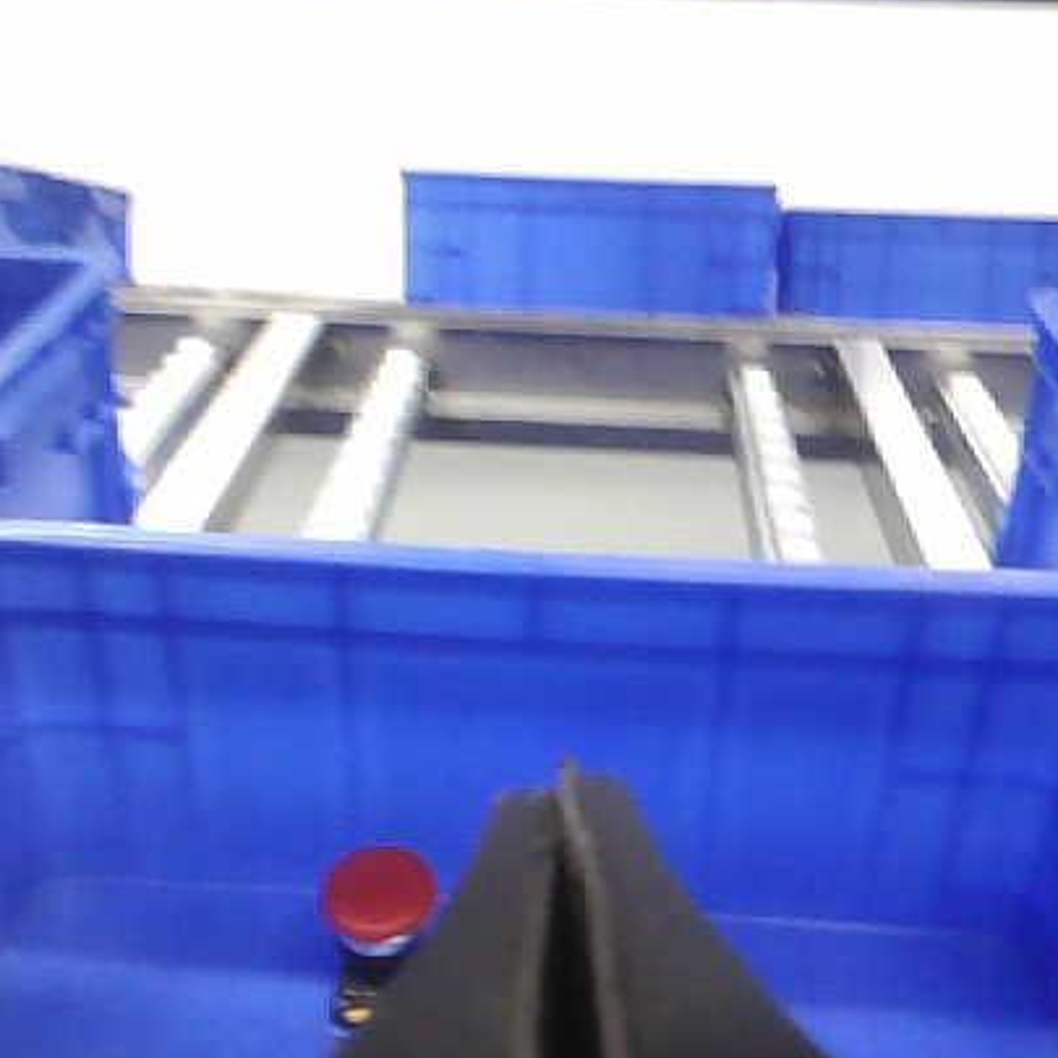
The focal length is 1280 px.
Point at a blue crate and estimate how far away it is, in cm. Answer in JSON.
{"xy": [518, 244], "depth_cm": 124.8}
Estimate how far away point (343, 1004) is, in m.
0.421
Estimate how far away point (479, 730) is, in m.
0.462
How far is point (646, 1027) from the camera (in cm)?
7.6
